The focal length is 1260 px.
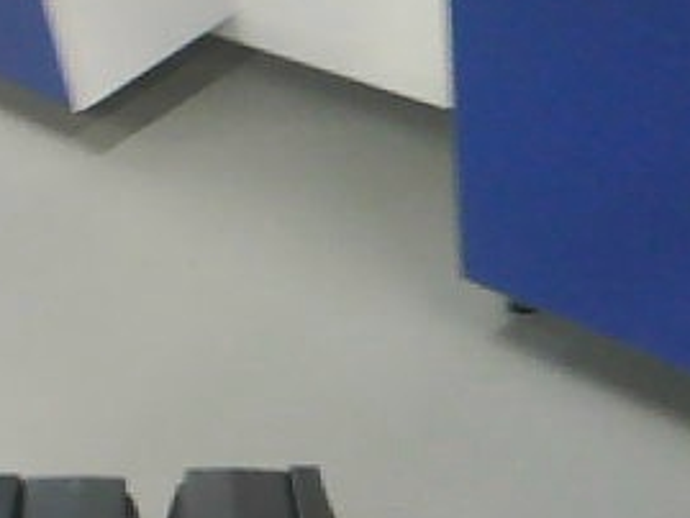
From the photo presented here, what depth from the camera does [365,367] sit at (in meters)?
1.420

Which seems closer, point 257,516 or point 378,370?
point 257,516

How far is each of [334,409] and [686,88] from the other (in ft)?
1.658

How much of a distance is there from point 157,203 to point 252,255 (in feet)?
0.609

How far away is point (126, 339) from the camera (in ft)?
4.861

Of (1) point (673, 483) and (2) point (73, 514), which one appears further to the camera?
(1) point (673, 483)

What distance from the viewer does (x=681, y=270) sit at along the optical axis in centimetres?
119.6

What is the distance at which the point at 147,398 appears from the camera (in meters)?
1.404

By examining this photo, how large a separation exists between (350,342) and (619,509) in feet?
1.148

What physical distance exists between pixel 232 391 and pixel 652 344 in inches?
17.26

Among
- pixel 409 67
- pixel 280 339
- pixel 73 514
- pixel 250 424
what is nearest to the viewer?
pixel 73 514

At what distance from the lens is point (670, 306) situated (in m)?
1.228

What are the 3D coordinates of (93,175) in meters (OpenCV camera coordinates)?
(-0.353, -0.118, 1.762)

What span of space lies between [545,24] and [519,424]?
427 mm

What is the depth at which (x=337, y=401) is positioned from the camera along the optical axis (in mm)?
1383

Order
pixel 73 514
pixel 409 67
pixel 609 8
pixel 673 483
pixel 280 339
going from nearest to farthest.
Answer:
pixel 73 514 < pixel 609 8 < pixel 673 483 < pixel 280 339 < pixel 409 67

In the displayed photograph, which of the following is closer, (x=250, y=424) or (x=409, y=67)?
(x=250, y=424)

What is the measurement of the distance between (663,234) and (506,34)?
226mm

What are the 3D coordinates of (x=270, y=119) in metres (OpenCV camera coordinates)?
(-0.107, -0.204, 1.839)

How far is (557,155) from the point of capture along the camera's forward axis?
3.966 ft

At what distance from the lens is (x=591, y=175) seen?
1198mm

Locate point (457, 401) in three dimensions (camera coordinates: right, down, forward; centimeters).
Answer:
(11.7, 15.0, 137.3)

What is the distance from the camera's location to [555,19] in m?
1.122
